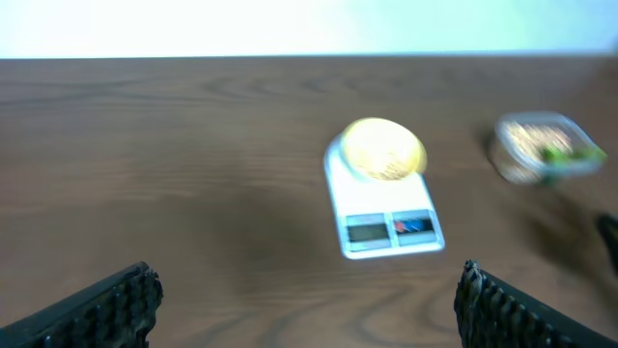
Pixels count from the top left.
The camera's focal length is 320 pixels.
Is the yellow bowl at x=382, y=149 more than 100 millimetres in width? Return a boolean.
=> true
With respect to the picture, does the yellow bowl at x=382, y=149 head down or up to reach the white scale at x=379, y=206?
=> down
